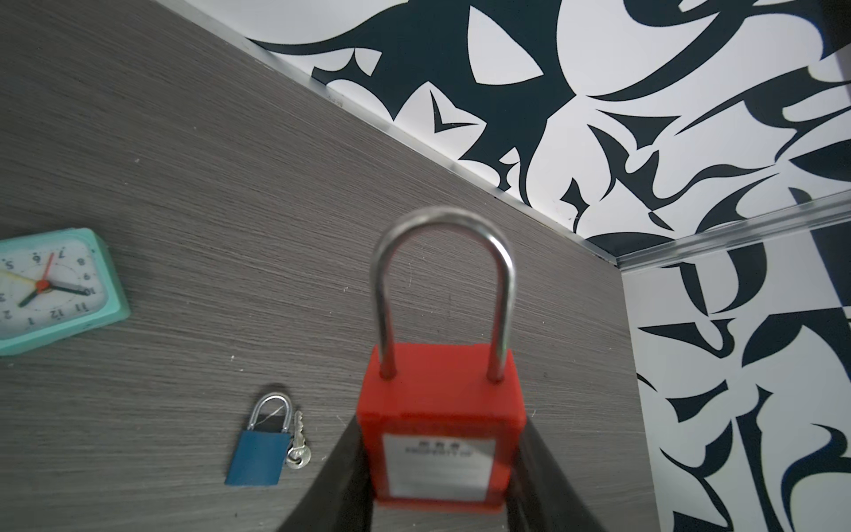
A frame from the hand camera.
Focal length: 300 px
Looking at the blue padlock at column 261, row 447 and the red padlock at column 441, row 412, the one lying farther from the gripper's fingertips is the blue padlock.
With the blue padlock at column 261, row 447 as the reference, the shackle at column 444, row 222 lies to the right in the picture.
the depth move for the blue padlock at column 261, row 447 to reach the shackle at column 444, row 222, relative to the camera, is closer
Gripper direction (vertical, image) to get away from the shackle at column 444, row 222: down.
